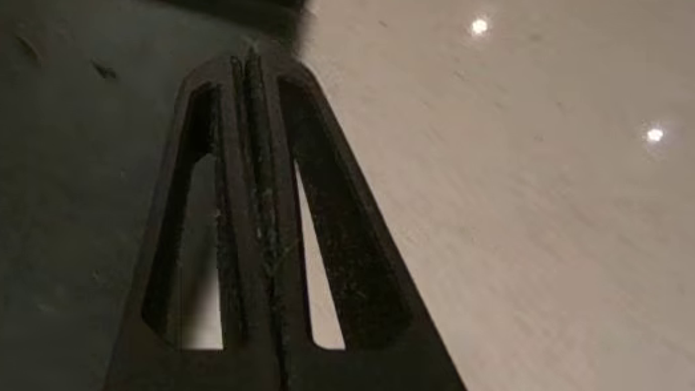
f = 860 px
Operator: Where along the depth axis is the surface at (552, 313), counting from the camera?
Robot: 33.5 cm.
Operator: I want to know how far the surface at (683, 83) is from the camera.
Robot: 44.4 cm.
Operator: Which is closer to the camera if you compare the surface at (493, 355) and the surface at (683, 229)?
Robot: The surface at (493, 355).
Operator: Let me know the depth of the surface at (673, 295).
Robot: 35.4 cm.
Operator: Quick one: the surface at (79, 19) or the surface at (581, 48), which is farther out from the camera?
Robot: The surface at (581, 48).
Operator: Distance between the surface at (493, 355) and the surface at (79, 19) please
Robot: 22.7 cm.
